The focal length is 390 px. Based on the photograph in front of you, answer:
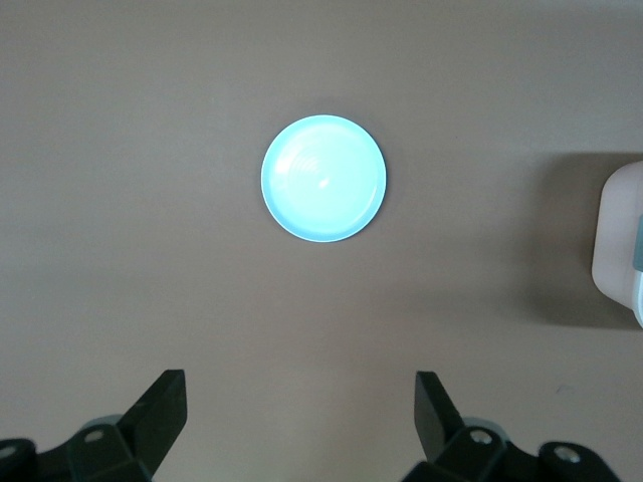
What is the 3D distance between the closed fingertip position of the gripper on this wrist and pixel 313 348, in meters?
0.48

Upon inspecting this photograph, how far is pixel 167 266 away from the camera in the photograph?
0.64 meters

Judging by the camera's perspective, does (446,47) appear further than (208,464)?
No

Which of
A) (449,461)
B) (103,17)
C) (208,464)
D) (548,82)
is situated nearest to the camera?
(449,461)

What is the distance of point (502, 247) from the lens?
0.58 meters

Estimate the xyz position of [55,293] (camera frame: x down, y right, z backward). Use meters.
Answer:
(0.083, -0.461, -0.661)

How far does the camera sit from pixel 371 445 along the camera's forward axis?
25.33 inches

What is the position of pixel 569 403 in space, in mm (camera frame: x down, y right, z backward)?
(247, 382, -602)

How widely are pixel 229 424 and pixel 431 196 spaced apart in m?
0.51

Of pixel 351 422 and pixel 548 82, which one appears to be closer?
pixel 548 82

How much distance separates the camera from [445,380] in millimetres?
616

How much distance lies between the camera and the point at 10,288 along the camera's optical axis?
667 millimetres

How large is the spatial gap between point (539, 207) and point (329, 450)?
0.51 m

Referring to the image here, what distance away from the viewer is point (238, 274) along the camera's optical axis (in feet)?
2.05

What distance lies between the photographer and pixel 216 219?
617 mm

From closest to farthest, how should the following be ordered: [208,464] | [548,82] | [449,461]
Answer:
[449,461] < [548,82] < [208,464]

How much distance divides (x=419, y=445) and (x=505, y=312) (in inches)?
10.22

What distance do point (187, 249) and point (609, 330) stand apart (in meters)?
0.66

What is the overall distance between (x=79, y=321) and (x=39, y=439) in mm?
244

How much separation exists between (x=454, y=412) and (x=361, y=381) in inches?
21.18

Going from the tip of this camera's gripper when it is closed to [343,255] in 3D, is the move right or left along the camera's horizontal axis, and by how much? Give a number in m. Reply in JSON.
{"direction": "right", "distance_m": 0.039}

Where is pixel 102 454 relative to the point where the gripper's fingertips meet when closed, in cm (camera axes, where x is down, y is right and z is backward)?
(-1.0, -4.5, 6.8)

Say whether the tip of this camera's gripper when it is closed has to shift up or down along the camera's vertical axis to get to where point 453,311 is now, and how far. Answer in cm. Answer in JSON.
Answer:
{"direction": "down", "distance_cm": 4.0}

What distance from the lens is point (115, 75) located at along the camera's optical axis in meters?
0.60

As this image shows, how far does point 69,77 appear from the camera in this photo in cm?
60.9

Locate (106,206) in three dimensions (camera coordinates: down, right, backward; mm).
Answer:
(-64, -355, -632)
